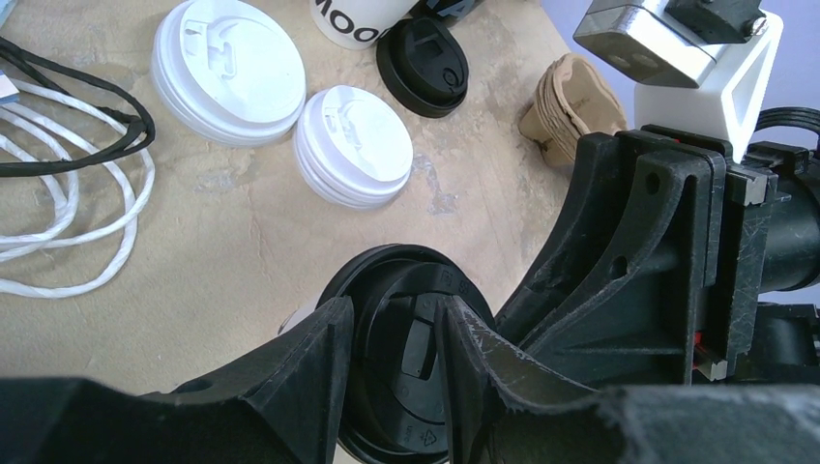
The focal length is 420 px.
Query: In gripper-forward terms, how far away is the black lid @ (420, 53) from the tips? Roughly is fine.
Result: 26 cm in the pointing direction.
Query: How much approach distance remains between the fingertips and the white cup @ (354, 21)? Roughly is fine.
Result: Roughly 24 cm ahead of the tips.
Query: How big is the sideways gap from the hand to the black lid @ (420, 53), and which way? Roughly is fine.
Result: My estimate is 1 cm to the right.
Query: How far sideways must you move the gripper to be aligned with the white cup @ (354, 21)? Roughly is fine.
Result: 4 cm to the left.
